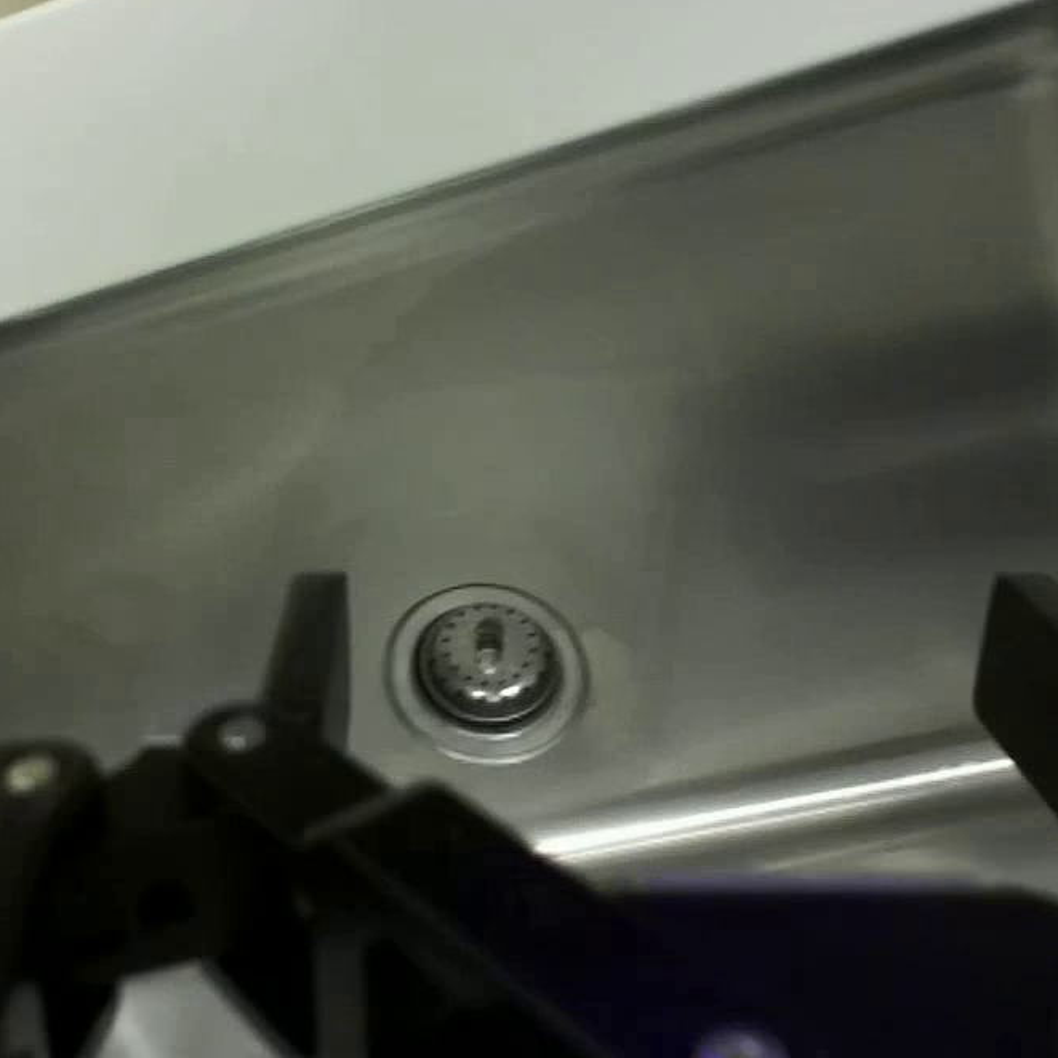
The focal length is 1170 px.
- Could you tell me the width of the drain @ (485, 660)? Give it in centimeters.
- 11.2 centimetres
- Give the depth of the drain @ (485, 660) relative to the camera. Give it in centimeters.
- 68.0 centimetres
